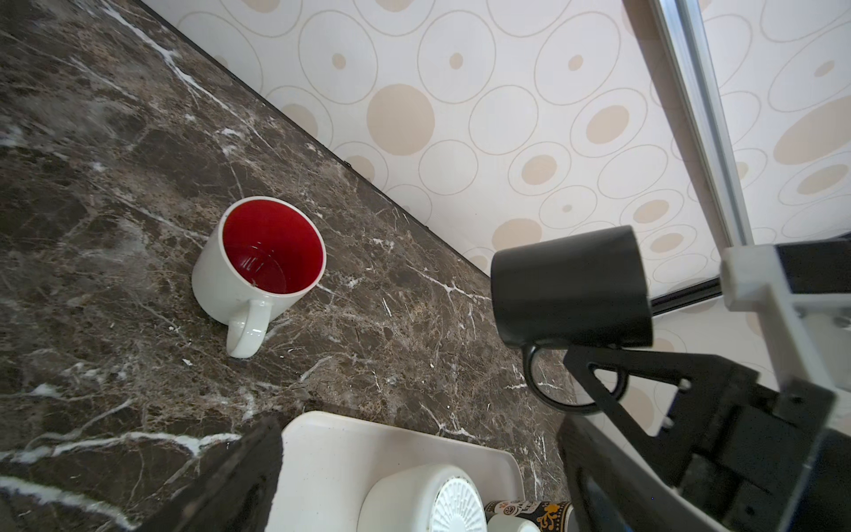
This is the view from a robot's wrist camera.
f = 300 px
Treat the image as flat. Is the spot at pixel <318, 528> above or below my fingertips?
The spot at pixel <318, 528> appears below the fingertips in the image.
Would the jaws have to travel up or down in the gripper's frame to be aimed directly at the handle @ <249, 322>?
Go down.
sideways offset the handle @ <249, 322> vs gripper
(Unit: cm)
Just about 12.3 cm to the left.
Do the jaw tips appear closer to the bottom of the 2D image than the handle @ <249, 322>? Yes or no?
Yes.
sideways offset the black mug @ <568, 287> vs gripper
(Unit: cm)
Just about 9.9 cm to the right.
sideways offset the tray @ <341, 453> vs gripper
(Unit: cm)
Just about 7.5 cm to the left.
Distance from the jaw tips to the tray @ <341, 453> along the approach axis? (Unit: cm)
I'd say 12.1 cm.
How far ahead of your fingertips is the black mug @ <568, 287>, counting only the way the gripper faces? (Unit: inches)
Approx. 4.2 in.
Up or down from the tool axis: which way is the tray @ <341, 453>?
Move the gripper down.
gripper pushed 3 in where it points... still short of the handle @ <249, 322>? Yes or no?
Yes
